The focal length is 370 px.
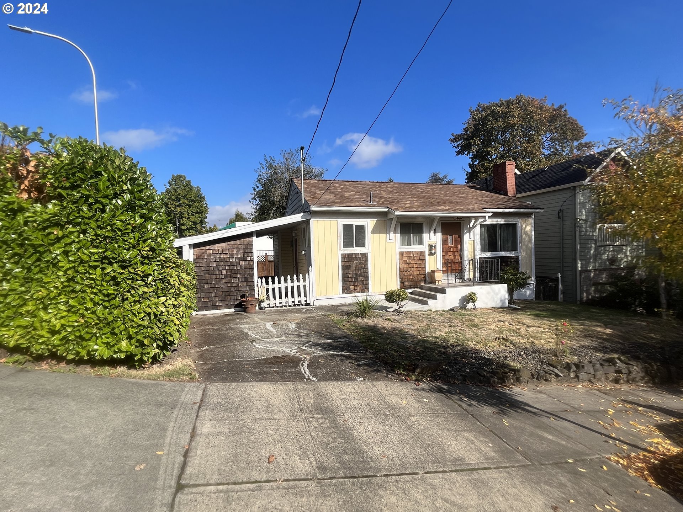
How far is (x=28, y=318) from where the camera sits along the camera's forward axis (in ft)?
16.8

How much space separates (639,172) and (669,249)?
3009mm

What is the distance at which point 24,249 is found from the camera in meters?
5.14

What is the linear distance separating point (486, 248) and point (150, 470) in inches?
552

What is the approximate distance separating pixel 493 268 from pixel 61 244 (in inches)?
547

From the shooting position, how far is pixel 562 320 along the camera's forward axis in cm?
1131

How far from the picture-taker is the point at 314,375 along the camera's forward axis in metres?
5.75

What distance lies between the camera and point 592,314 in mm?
12477

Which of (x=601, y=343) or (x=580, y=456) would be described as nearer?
(x=580, y=456)

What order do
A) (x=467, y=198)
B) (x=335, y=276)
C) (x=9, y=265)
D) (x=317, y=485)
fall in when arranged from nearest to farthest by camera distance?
(x=317, y=485) < (x=9, y=265) < (x=335, y=276) < (x=467, y=198)

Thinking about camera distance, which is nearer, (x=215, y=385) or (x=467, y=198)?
(x=215, y=385)

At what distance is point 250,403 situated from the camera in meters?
4.67

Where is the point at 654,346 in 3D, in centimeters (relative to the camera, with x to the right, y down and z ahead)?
(757, 219, 895)

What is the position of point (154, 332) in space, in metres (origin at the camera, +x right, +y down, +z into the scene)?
(-2.63, 1.08, 5.20)

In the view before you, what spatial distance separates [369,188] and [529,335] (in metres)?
8.62

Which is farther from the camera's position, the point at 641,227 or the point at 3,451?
the point at 641,227

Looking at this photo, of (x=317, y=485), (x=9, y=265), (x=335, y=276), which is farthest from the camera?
(x=335, y=276)

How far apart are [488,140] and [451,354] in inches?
1222

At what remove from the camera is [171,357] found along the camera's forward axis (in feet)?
20.3

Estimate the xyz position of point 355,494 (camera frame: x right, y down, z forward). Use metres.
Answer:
(0.12, 2.03, 3.15)

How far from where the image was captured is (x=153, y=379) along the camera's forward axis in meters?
5.15

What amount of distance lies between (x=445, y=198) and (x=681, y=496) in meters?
12.7

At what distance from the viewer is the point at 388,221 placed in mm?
13266
